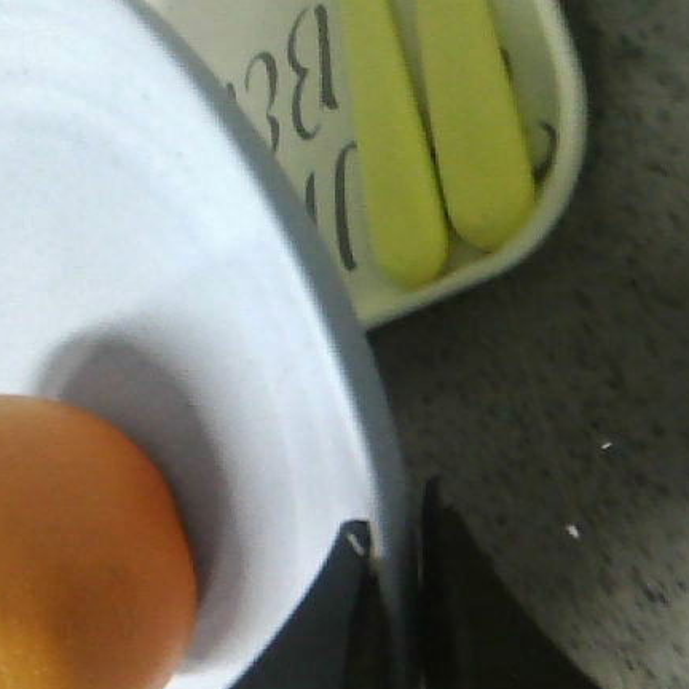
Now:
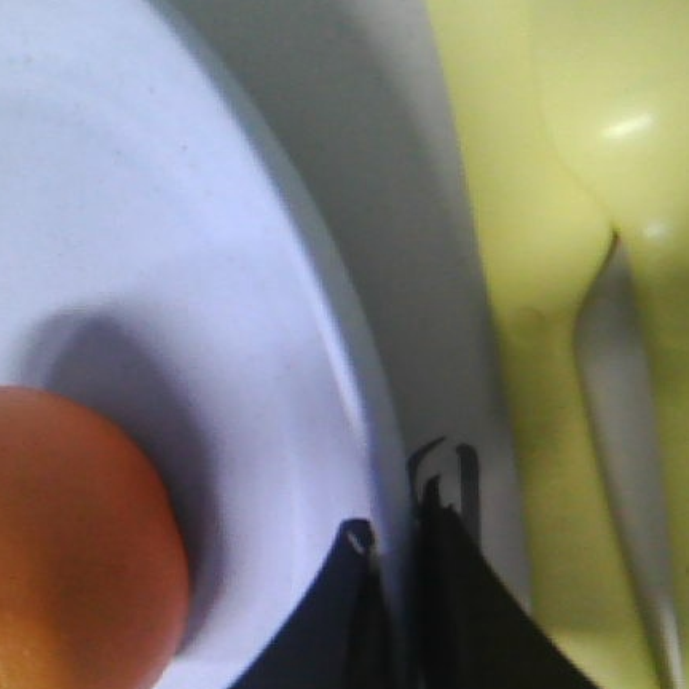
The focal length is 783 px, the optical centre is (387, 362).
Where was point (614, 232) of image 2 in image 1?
out of view
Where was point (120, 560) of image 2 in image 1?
moved
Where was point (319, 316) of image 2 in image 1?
moved
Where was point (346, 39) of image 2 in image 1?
out of view
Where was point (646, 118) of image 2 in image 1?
out of view
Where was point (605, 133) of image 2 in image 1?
out of view
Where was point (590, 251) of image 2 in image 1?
out of view
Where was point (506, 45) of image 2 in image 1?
out of view
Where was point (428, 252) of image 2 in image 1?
out of view
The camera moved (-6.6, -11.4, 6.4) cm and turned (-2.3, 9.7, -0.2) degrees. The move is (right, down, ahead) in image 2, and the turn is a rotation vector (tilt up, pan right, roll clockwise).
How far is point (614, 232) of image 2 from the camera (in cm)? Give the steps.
Same point in image 1: out of view, so can't triangulate
Estimated depth ≈ 11.4 cm
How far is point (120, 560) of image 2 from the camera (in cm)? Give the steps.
Same point in image 1: it moved, so can't triangulate
Estimated depth ≈ 13.2 cm
